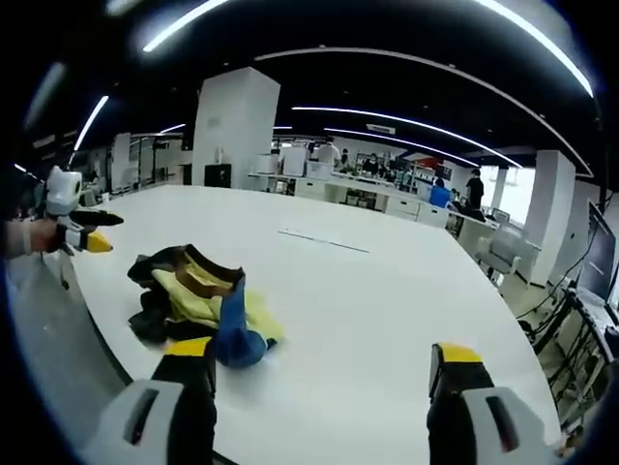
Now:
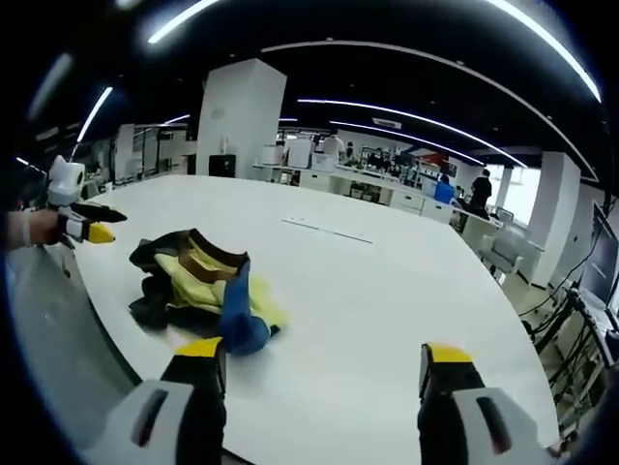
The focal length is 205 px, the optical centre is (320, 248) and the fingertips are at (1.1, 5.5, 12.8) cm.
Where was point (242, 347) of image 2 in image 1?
[239, 360]
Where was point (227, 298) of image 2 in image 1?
[224, 314]
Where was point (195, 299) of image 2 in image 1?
[193, 314]
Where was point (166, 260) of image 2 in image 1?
[164, 275]
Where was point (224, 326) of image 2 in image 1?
[222, 341]
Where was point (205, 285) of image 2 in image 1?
[202, 300]
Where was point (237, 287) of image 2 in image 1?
[233, 302]
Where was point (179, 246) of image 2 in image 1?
[176, 261]
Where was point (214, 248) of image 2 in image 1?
[210, 263]
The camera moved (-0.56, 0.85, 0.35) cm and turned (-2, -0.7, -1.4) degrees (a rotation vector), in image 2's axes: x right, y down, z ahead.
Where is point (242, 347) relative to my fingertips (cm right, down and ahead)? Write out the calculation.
Same point in image 1: (239, 360)
Lens distortion: too large to triangulate
Depth by eye ≈ 18.3 cm
Right of the camera ≈ -8.1 cm
Down from the camera ≈ 10.2 cm
From the fingertips = (right, down, depth) − fingertips = (-8.1, 10.2, 18.3) − (1.1, 5.5, 12.8) = (-9.2, 4.7, 5.5) cm
Between the fingers? no
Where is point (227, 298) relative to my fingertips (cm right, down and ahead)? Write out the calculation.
Same point in image 1: (224, 314)
Lens distortion: too large to triangulate
Depth by eye ≈ 19.4 cm
Right of the camera ≈ -9.6 cm
Down from the camera ≈ 5.3 cm
From the fingertips = (right, down, depth) − fingertips = (-9.6, 5.3, 19.4) − (1.1, 5.5, 12.8) = (-10.7, -0.2, 6.6) cm
Between the fingers? no
